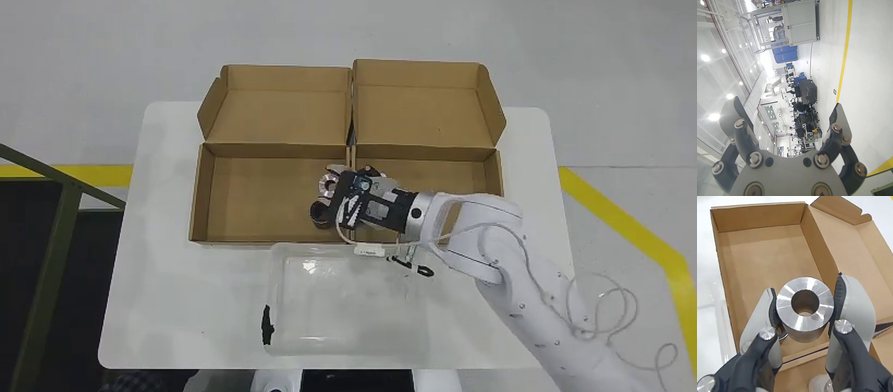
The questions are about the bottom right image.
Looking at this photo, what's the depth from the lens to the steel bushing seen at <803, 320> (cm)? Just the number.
10.7
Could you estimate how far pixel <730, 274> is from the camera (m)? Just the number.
0.368
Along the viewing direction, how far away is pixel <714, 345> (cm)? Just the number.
31.4
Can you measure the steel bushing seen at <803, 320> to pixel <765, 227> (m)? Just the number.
0.378
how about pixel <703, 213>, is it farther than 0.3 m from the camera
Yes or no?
yes
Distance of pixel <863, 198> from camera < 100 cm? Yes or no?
no
